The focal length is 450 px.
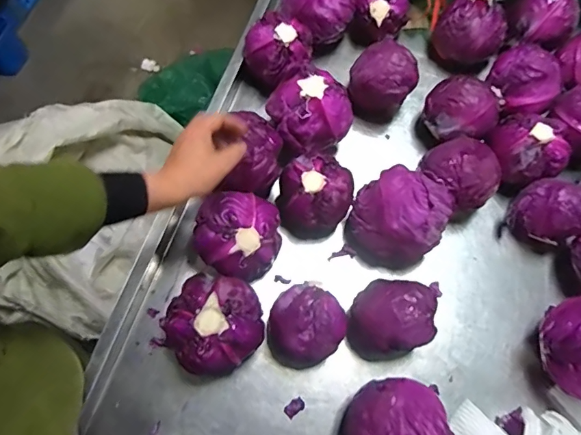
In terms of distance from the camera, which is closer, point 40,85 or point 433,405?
point 433,405

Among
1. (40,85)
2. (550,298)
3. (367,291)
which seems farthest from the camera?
(40,85)

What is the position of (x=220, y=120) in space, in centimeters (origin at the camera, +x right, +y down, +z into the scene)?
(-8.5, -11.7, 54.4)

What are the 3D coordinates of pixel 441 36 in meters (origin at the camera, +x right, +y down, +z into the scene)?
(0.263, -0.315, 0.787)

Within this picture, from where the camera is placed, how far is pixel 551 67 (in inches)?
27.66

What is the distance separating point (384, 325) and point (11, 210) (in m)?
0.42

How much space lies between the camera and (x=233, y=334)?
1.787 feet

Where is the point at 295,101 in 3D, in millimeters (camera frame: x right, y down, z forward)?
(7, -172, 670)

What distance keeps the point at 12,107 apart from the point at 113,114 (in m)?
0.59

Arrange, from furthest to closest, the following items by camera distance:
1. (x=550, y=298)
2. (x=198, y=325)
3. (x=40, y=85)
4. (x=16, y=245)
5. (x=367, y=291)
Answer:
(x=40, y=85) > (x=550, y=298) > (x=367, y=291) > (x=198, y=325) > (x=16, y=245)

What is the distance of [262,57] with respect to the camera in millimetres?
727

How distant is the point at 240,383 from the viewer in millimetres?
620

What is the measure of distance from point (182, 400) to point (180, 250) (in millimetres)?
213

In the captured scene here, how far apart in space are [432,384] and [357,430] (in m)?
0.16

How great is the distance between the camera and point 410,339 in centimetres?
57.3

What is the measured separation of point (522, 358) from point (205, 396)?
45.7 cm

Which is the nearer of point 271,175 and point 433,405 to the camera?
point 433,405

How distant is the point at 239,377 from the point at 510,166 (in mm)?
514

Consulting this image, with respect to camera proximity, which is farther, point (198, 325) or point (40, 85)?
point (40, 85)

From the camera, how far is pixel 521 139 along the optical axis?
2.246ft

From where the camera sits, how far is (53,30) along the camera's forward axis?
1.61 meters

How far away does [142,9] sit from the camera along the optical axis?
1.68 m

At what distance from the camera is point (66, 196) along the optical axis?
39.1 cm
